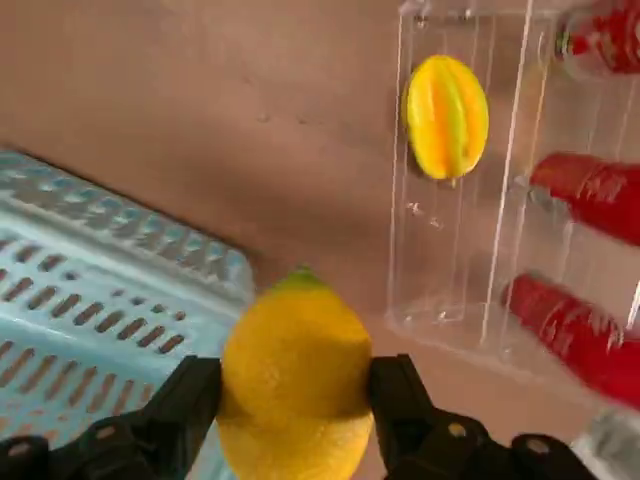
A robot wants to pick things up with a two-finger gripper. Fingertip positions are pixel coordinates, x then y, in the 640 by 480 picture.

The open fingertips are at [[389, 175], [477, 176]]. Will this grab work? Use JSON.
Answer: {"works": false, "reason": "slips"}

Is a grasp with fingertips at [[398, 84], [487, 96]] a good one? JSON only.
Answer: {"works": true}

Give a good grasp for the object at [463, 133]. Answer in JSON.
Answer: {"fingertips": [[398, 152], [491, 127]]}

